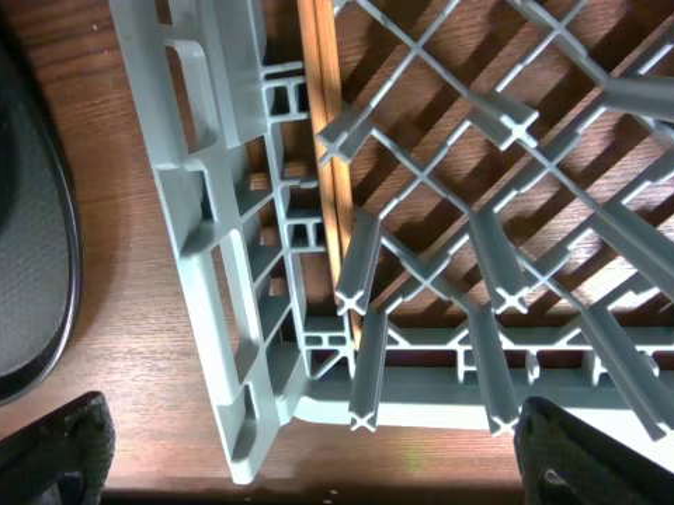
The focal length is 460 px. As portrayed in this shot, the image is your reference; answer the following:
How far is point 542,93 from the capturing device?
0.688ft

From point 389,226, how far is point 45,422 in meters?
0.19

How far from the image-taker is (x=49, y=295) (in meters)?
0.30

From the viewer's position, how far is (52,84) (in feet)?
0.80

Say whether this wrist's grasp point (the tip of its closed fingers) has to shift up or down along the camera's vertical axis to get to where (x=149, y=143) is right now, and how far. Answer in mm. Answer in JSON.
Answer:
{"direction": "up", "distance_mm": 69}

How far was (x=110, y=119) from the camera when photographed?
0.810 feet

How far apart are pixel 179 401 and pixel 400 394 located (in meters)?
0.17

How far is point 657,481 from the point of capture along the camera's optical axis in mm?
64

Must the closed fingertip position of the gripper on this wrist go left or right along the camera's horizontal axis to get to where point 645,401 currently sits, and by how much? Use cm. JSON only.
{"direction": "right", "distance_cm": 11.8}

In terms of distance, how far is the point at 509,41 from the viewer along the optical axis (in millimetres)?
204

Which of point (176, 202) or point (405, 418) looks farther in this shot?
point (405, 418)

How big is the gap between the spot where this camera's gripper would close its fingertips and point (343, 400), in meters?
0.17

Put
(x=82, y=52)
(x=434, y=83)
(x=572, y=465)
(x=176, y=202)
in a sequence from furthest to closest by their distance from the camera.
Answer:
1. (x=82, y=52)
2. (x=434, y=83)
3. (x=176, y=202)
4. (x=572, y=465)

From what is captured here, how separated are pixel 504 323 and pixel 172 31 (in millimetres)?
214

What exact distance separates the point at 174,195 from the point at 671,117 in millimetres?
159

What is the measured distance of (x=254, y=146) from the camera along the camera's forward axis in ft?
0.75

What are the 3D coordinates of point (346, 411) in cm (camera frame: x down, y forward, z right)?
(9.0, 25.8, 0.5)

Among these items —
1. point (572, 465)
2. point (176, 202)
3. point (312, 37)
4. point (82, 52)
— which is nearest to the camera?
point (572, 465)

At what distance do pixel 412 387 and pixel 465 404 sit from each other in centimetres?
3.0

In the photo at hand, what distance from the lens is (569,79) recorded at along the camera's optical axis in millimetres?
206

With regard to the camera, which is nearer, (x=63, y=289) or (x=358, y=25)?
(x=358, y=25)

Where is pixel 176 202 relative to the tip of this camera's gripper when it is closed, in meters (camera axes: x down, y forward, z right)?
(-0.052, 0.058, -0.049)

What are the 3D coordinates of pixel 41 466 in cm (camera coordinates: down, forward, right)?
(3.4, 6.8, -4.7)

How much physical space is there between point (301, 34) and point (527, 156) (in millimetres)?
118

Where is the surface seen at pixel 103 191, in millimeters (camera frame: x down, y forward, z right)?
(-37, 265, -141)

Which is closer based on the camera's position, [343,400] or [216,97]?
[216,97]

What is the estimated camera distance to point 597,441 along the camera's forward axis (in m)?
0.07
